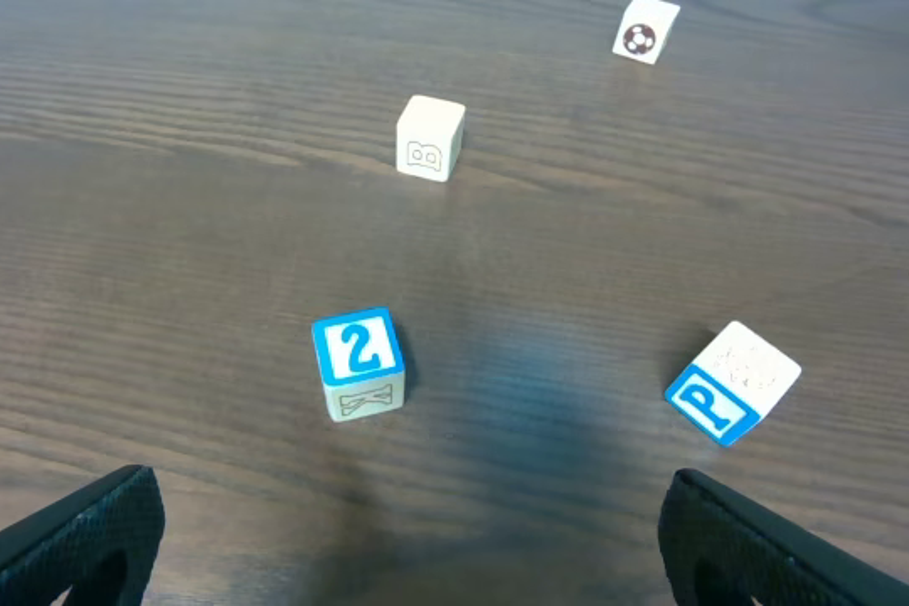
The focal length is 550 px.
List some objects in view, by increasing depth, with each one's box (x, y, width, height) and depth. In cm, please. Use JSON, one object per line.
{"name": "white block", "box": [311, 308, 95, 115], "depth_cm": 19.7}
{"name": "white block", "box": [665, 322, 136, 124], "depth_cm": 20.0}
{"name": "white block", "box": [397, 96, 69, 86], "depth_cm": 27.9}

